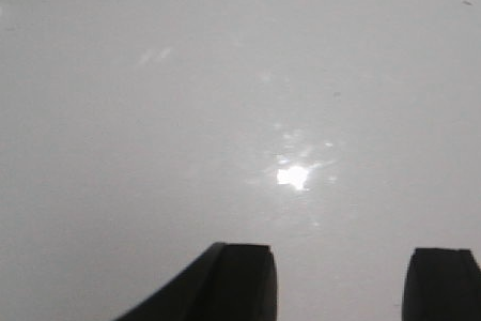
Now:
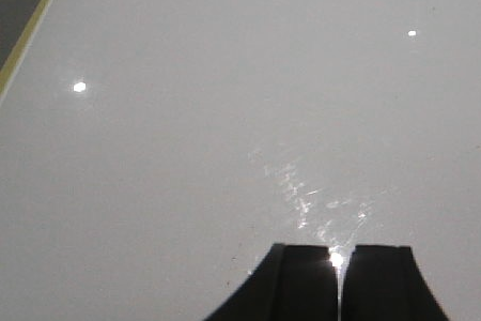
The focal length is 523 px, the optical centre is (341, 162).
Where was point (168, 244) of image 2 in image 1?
out of view
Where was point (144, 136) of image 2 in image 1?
[20, 317]
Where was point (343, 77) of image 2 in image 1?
[237, 210]
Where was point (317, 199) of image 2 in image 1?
out of view
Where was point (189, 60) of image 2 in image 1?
[56, 192]
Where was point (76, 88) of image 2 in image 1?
out of view
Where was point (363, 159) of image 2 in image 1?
out of view
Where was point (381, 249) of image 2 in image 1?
on the gripper
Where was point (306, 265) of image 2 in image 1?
on the gripper
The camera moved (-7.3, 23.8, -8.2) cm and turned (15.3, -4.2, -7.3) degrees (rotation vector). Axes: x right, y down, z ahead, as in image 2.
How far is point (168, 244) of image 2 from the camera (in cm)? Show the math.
In image 1: out of view, so can't triangulate
Depth: about 41.7 cm
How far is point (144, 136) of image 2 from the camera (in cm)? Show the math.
In image 1: (20, 317)
Lens distortion: small
Without the rotation = (20, 317) rotated by (-15.3, 4.2, 7.3) degrees = (12, 429)
Parallax in y = 429 - 136 = 293 px
Pixels from centre = 429 - 162 = 267 px
Depth = (focal length * move down - pixels from centre * move ahead) / parallax = (523 * 23.8 - 267 * (-8.2)) / 293 = (12447.4 - (-2189.4)) / 293 = 14636.8 / 293 = 50.0 cm
